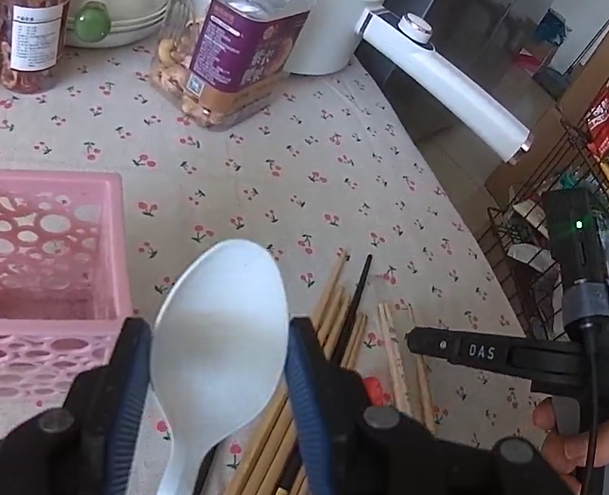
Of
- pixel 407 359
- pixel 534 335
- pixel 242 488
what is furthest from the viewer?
pixel 534 335

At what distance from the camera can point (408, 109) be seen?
2.835ft

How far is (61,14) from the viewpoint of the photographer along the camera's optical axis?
0.911 feet

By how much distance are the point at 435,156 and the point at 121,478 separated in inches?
45.82

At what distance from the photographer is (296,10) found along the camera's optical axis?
0.33m

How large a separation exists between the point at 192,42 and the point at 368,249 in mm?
218

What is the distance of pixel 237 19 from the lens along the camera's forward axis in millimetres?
298

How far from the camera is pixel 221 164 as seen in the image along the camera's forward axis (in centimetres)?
36.2

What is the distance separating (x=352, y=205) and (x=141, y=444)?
262 millimetres

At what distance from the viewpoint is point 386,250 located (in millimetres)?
387

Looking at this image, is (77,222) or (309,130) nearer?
(77,222)

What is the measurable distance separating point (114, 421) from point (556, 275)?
2.027ft

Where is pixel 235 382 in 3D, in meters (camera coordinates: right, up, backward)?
(-0.018, -0.038, -0.124)

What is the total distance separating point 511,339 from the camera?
20.7 centimetres

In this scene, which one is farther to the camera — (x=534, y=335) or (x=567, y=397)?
(x=534, y=335)

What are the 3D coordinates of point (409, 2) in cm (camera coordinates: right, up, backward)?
(15.7, 32.8, -56.5)

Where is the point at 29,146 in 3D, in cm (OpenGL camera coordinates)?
(-19.7, 7.2, -28.6)

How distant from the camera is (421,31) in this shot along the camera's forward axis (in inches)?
16.20

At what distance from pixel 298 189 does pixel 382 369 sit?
0.531 ft

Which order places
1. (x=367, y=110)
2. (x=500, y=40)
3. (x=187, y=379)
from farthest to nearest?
(x=500, y=40) → (x=367, y=110) → (x=187, y=379)

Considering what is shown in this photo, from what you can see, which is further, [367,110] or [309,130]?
[367,110]

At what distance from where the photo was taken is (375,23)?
424 millimetres

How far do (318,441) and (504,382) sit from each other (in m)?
0.33
